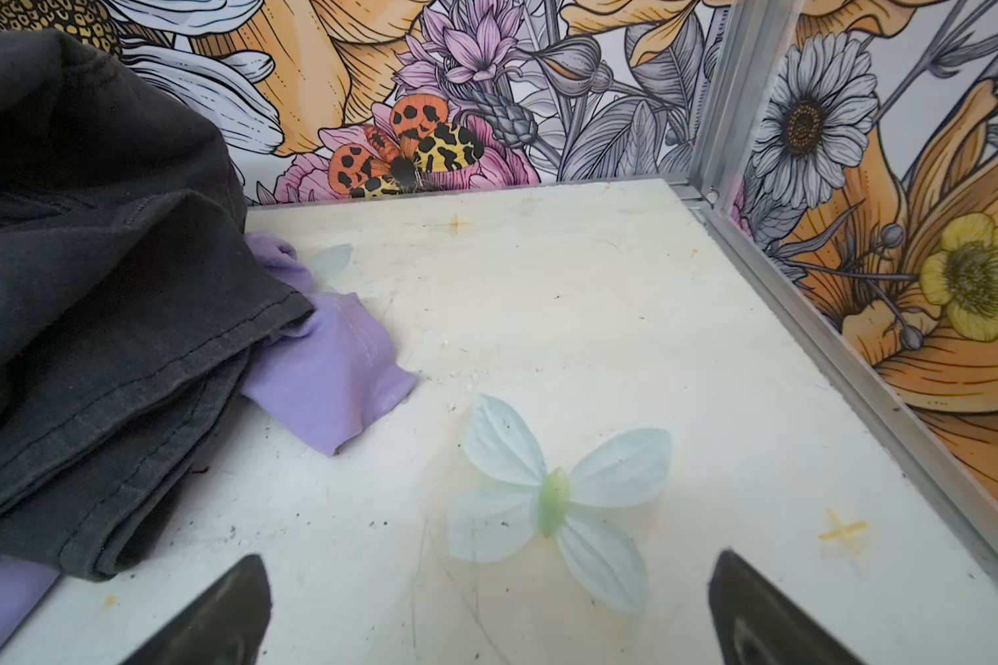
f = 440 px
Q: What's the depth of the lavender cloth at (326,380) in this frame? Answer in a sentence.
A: The z-distance from the camera to the lavender cloth at (326,380) is 8.9 inches.
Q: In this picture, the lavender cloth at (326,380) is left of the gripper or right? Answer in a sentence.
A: Aligning the TCP with the lavender cloth at (326,380) requires a shift to the left.
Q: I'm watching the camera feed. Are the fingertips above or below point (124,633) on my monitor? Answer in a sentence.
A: In the image, the fingertips are above point (124,633).
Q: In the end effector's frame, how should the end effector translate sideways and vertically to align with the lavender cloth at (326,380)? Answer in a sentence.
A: The in-plane displacement from the gripper axis to the lavender cloth at (326,380) amounts to 3.1 inches left and 1.5 inches down.
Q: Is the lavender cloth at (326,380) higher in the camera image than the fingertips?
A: Yes.
